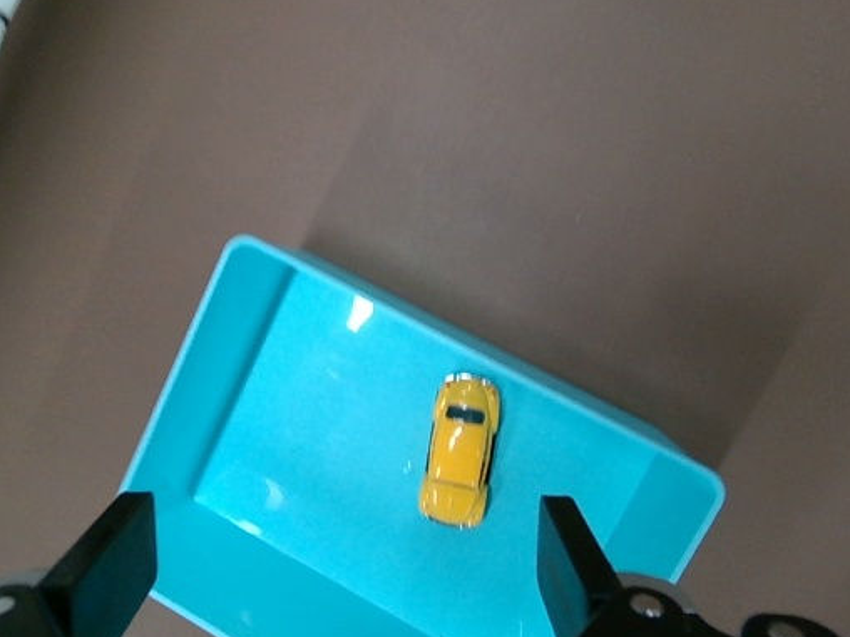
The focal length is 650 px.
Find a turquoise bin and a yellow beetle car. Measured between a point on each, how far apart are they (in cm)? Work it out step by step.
Turquoise bin: at (280, 457), depth ≈ 50.1 cm
Yellow beetle car: at (465, 415), depth ≈ 43.9 cm
Difference in the image plane ≈ 14.4 cm
Depth difference = 50.1 - 43.9 = 6.2 cm
Distance = √(difference in the image plane² + depth difference²) = √(14.4² + 6.2²) = 15.7 cm
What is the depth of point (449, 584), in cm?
48.1
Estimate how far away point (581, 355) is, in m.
0.455
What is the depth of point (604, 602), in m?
0.108
